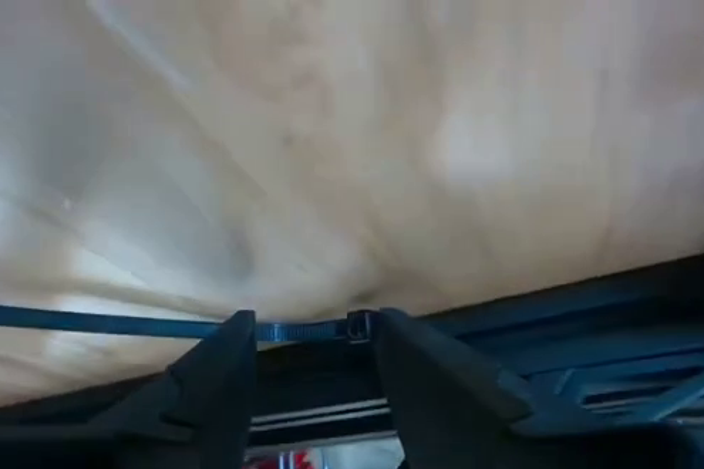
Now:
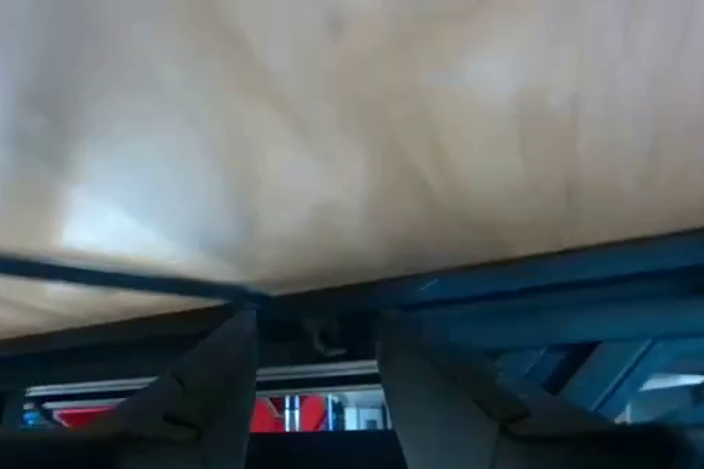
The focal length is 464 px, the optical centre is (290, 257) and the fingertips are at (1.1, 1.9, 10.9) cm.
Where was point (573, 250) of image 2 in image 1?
[519, 295]
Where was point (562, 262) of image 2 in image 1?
[509, 307]
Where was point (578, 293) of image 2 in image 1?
[526, 331]
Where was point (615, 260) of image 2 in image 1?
[552, 302]
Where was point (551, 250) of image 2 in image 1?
[497, 298]
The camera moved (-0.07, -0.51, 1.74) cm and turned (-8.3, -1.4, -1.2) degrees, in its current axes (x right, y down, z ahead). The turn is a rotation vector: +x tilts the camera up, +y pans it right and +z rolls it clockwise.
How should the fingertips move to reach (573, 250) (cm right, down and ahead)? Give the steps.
In image 1: (519, 295)
Lens distortion: small
Without the rotation = (519, 295) rotated by (8.3, 1.4, 1.2) degrees = (533, 233)
Parallax in x = 533 - 573 = -40 px
Pixels from centre = 533 - 290 = 243 px
Depth = (focal length · move right - pixels from centre · move ahead) / parallax = (464 · (-0.07) - 243 · 1.74) / (-40) = (-32.48 - 422.82) / (-40) = -455.3 / (-40) = 11.4 cm
Right of the camera = (x - centre x) · depth / focal length = (573 - 290) · 11.4 / 464 = 7.0 cm
Down from the camera = (y - centre y) · depth / focal length = (250 - 257) · 11.4 / 464 = -0.2 cm
Offset = (right, down, depth) - fingertips = (7.0, -0.2, 11.4) - (1.1, 1.9, 10.9) = (5.9, -2.1, 0.5) cm
Is that point where the fingertips would close? no
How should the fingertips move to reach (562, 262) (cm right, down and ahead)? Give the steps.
In image 1: (509, 307)
Lens distortion: small
Without the rotation = (509, 307) rotated by (8.3, 1.4, 1.2) degrees = (521, 244)
Parallax in x = 521 - 562 = -41 px
Pixels from centre = 521 - 290 = 231 px
Depth = (focal length · move right - pixels from centre · move ahead) / parallax = (464 · (-0.07) - 231 · 1.74) / (-41) = (-32.48 - 401.94) / (-41) = -434.42 / (-41) = 10.6 cm
Right of the camera = (x - centre x) · depth / focal length = (562 - 290) · 10.6 / 464 = 6.2 cm
Down from the camera = (y - centre y) · depth / focal length = (262 - 257) · 10.6 / 464 = 0.1 cm
Offset = (right, down, depth) - fingertips = (6.2, 0.1, 10.6) - (1.1, 1.9, 10.9) = (5.1, -1.8, -0.3) cm
Is that point where the fingertips would close? no
